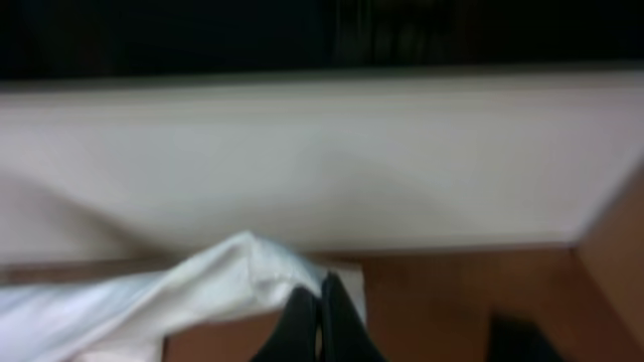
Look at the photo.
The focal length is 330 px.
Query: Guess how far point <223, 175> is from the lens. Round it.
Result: 57 centimetres
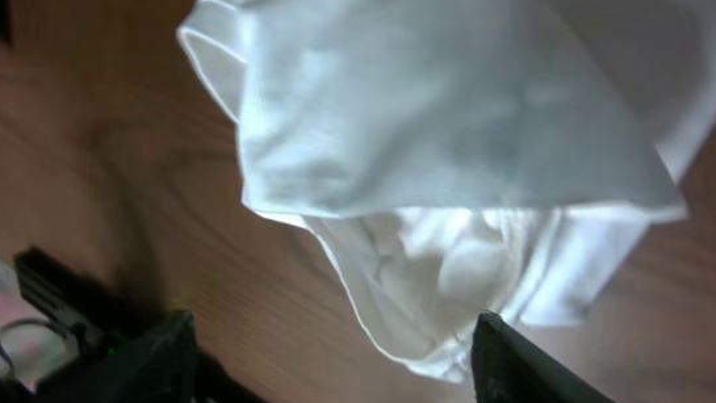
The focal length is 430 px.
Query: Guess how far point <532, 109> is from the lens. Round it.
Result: 11 centimetres
